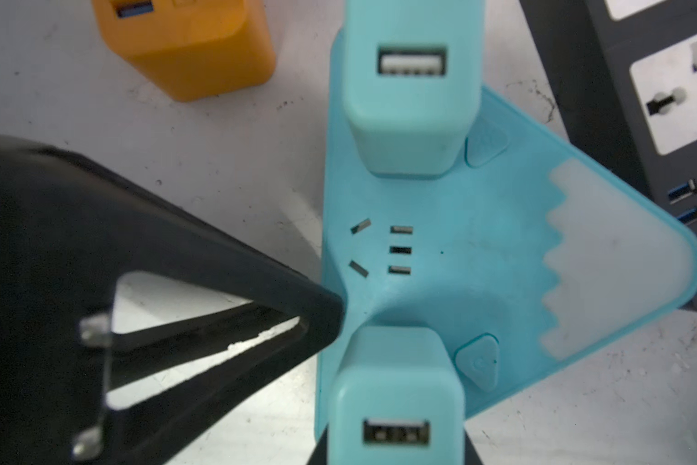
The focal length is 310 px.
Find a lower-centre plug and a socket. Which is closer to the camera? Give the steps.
Lower-centre plug: at (395, 394), depth ≈ 5.9 cm
Socket: at (469, 256), depth ≈ 9.9 cm
Compare the depths: 5.9 < 9.9
Closer: lower-centre plug
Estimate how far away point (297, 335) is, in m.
0.095
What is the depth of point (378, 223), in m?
0.103
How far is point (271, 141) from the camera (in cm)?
13.5
